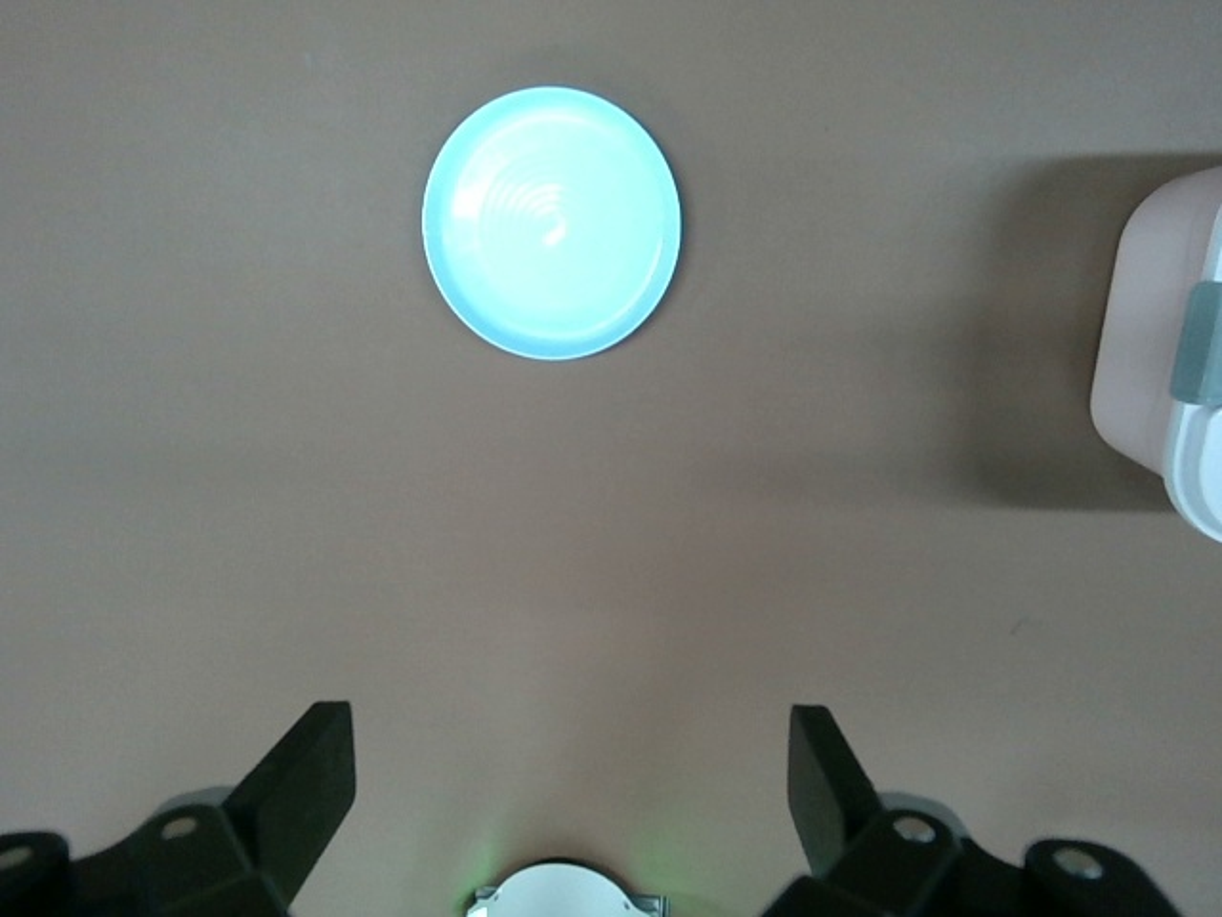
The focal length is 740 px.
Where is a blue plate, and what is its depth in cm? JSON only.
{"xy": [554, 224], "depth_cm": 53.1}
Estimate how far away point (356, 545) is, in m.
0.62
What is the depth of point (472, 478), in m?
0.60
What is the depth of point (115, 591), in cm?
64.3
